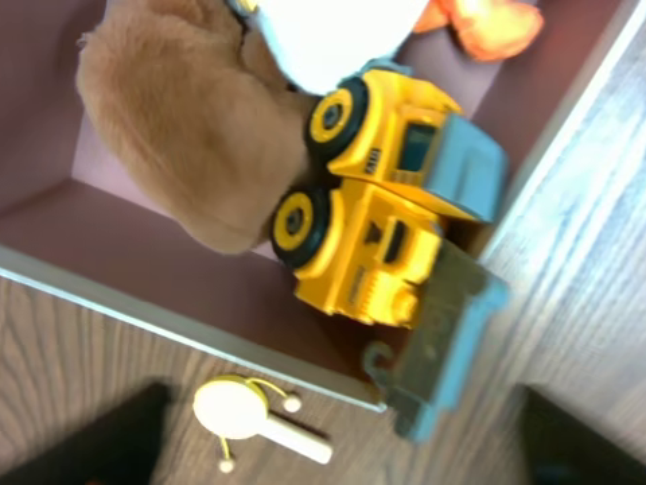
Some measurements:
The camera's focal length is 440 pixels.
[request] If the brown plush at column 198, row 116 were nudged toward the picture's centre line, which way would it travel, left or right? Format: JSON
[reply] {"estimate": "right"}
[request] Is it wrong to say that the brown plush at column 198, row 116 sits right of the yellow toy truck at column 413, row 162 from the camera's point of view? Format: JSON
[reply] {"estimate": "yes"}
